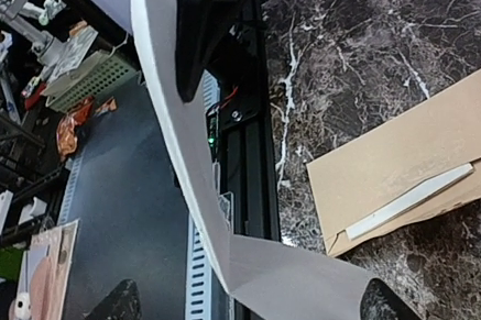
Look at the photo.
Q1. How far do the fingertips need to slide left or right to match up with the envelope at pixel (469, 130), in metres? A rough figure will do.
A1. right 0.20 metres

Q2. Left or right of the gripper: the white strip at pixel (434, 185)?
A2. right

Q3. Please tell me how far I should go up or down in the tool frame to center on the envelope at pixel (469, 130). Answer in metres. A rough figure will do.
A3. down 0.06 metres

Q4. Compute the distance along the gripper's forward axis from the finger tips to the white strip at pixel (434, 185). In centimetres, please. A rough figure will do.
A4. 18 centimetres

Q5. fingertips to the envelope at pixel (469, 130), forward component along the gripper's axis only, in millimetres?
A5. 209 millimetres

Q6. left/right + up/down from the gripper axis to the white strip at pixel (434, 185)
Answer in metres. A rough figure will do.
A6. right 0.16 metres and down 0.10 metres

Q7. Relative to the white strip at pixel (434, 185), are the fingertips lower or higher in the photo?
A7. lower

